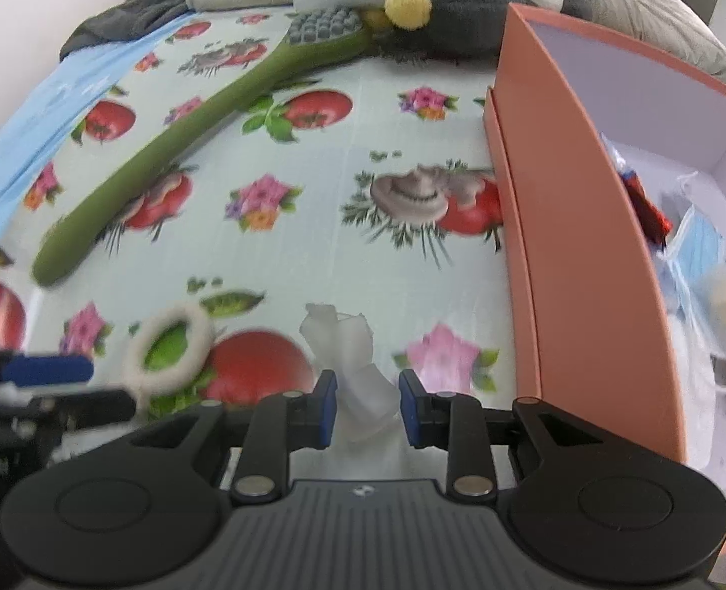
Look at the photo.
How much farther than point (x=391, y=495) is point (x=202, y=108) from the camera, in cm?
24.2
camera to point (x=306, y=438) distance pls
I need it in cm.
9.8
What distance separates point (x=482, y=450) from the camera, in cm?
7.5
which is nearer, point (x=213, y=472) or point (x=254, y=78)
point (x=213, y=472)
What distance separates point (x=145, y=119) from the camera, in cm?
34.0
